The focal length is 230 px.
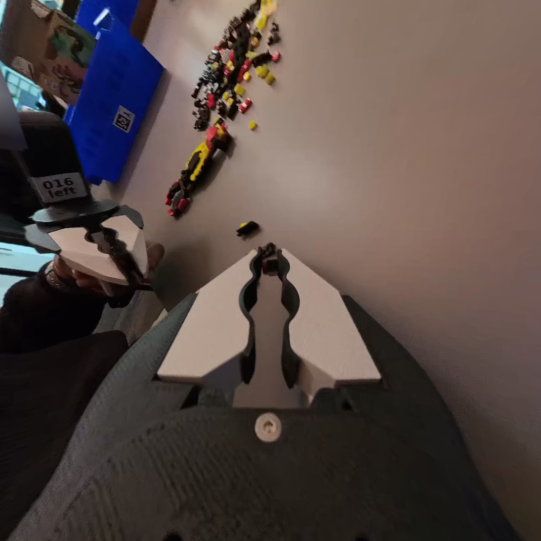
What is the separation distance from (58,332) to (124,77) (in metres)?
0.47

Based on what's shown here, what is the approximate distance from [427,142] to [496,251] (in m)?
0.07

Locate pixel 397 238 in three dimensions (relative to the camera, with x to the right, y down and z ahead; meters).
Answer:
(0.071, -0.018, 0.126)

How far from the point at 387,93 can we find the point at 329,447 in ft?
0.63

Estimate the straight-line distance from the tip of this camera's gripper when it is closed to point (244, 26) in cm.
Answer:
28.3

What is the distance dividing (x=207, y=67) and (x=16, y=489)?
48.1cm

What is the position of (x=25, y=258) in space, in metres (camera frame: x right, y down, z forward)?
(-4.112, -0.205, 3.805)

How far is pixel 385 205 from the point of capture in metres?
0.13

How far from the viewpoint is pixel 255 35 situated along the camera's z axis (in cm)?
25.6

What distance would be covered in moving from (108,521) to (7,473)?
23.1cm

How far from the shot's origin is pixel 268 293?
0.581ft

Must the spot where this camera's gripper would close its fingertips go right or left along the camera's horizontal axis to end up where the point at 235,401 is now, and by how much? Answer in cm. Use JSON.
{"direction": "left", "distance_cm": 2.7}

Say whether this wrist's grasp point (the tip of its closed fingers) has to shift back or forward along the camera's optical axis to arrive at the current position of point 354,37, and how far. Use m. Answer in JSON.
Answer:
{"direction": "forward", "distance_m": 0.020}

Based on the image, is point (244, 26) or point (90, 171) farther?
point (90, 171)

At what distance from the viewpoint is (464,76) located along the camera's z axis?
0.396 ft

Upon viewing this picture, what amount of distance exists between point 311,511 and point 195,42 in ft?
1.86

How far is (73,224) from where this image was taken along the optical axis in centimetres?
22.2

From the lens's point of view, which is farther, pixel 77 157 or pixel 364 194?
pixel 77 157

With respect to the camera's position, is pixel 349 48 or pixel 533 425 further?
pixel 349 48

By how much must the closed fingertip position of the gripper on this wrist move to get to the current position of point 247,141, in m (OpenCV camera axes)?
(-0.023, -0.119, 0.081)

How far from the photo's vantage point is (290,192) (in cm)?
18.3

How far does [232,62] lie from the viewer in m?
0.28

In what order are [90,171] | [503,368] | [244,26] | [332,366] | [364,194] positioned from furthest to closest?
[90,171] > [244,26] > [364,194] > [503,368] > [332,366]

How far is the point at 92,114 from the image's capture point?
436 millimetres

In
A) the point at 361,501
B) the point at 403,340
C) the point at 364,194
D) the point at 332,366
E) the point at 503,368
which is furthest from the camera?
the point at 364,194

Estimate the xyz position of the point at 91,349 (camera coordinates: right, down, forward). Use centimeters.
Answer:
(-21.4, 9.5, 27.3)

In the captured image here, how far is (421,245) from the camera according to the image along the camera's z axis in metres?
0.12
